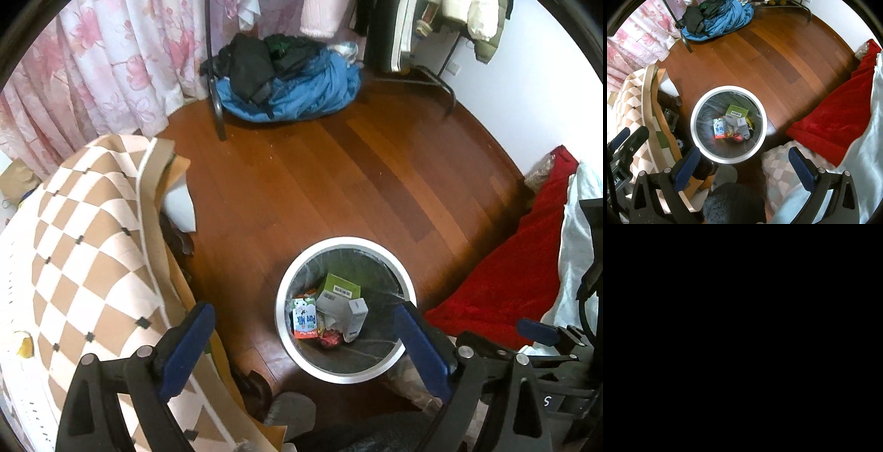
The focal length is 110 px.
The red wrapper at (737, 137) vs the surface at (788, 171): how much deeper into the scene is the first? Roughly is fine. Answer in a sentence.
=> I'd say 30 centimetres.
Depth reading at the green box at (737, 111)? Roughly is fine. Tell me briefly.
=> Depth: 44 centimetres.
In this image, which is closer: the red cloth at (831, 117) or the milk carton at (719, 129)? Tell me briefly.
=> Closer: the red cloth
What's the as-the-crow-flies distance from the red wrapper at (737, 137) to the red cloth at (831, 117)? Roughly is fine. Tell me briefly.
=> approx 41 centimetres
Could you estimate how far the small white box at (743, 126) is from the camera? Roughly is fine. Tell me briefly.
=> Looks like 43 centimetres.
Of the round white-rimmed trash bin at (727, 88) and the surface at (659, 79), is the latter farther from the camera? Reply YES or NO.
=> YES
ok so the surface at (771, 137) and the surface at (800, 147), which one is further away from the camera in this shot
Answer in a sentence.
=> The surface at (771, 137) sits farther back.
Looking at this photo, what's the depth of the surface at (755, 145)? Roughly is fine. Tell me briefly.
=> About 31 centimetres.
